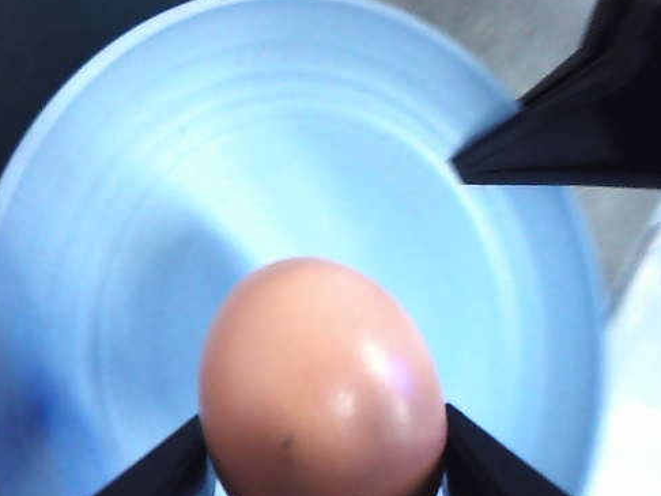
From where the camera is, is pixel (629, 140) the more distant one compared to pixel (280, 283)? Reply YES or NO.
YES
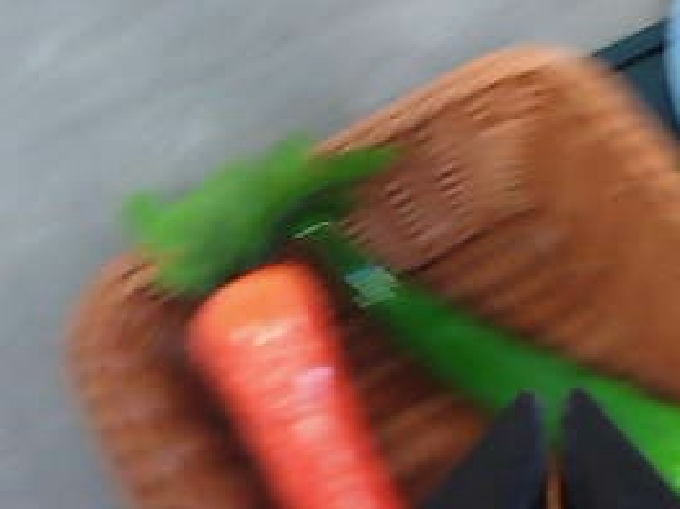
From where the camera is, is pixel (241, 179) the more distant one compared to pixel (164, 73)? Reply YES or NO.
NO
